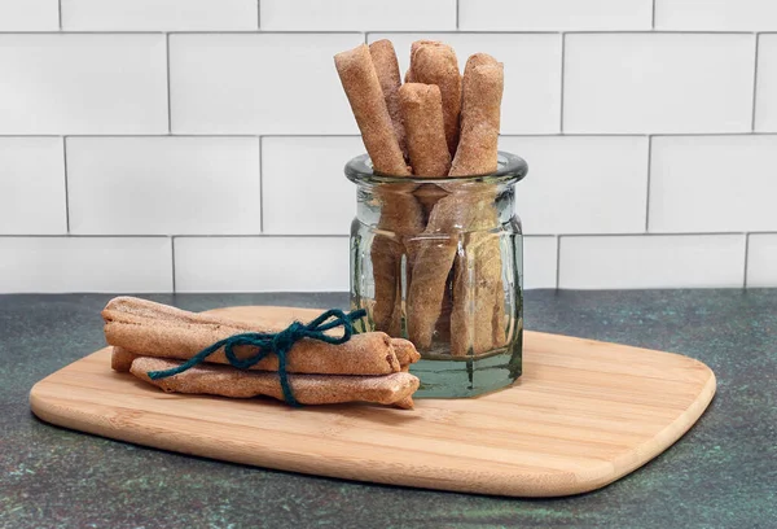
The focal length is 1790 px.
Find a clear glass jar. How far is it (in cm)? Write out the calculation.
Position in the image: (442, 274)
Opposite edges: (411, 178), (481, 393)
Size in pixels = √((481 − 411)² + (393 − 178)²) = 226 px
Actual size ≈ 13.7 cm
Depth = focal length × actual size / size in pixels = 1790 × 13.7 / 226 = 108.5 cm
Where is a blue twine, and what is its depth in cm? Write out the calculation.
Position in the image: (275, 345)
Opposite edges: (150, 376), (365, 314)
Size in pixels = √((365 − 150)² + (376 − 314)²) = 224 px
Actual size ≈ 13.2 cm
Depth = focal length × actual size / size in pixels = 1790 × 13.2 / 224 = 105.5 cm
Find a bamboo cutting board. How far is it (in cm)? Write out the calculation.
Position in the image: (429, 442)
Opposite edges: (35, 411), (698, 416)
Size in pixels = √((698 − 35)² + (416 − 411)²) = 663 px
Actual size ≈ 38.6 cm
Depth = focal length × actual size / size in pixels = 1790 × 38.6 / 663 = 104.2 cm
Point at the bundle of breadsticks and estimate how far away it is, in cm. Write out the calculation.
Position in the image: (304, 359)
Opposite edges: (105, 336), (418, 383)
Size in pixels = √((418 − 105)² + (383 − 336)²) = 317 px
Actual size ≈ 19.0 cm
Depth = focal length × actual size / size in pixels = 1790 × 19.0 / 317 = 107.3 cm
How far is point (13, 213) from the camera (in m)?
1.39
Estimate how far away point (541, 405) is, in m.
1.07
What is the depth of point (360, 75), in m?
1.05
